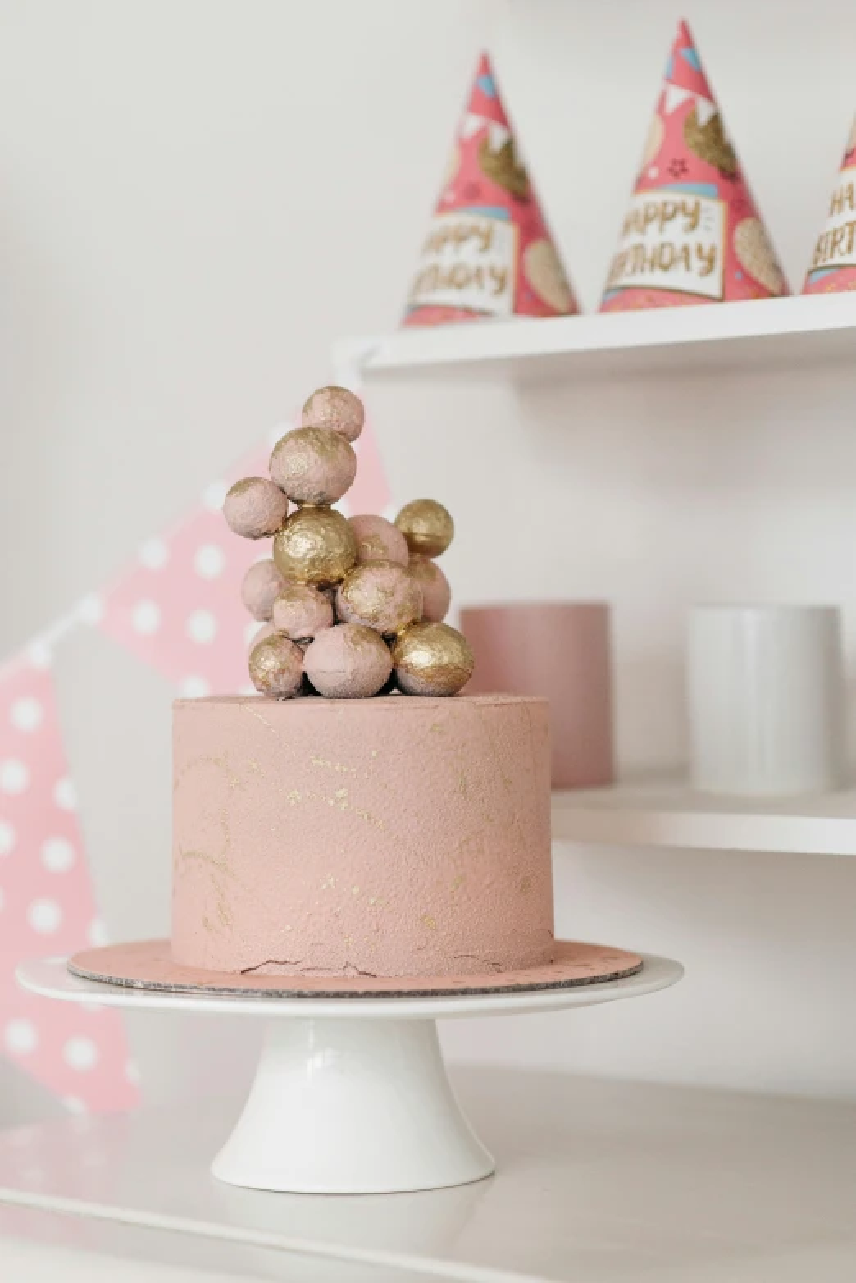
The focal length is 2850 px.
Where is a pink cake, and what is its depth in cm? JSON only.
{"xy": [363, 837], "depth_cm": 125.8}
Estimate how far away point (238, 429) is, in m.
1.765
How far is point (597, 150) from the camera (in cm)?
166.3
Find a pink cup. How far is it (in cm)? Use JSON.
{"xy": [553, 675], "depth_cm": 152.9}
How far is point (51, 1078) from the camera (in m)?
1.758
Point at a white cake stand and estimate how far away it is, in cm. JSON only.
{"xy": [348, 1080], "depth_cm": 132.0}
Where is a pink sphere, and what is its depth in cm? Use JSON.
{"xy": [348, 662], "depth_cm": 128.8}
